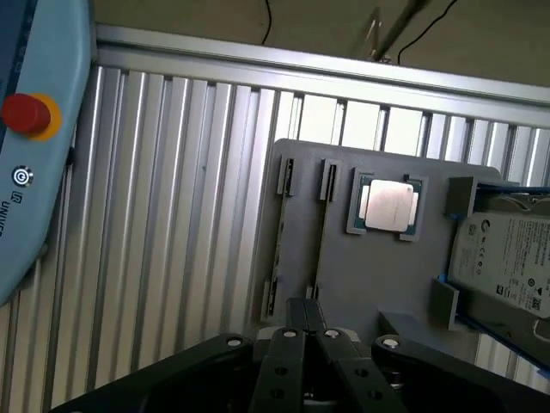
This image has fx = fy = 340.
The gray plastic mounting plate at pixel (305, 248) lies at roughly 307 millimetres from the camera.
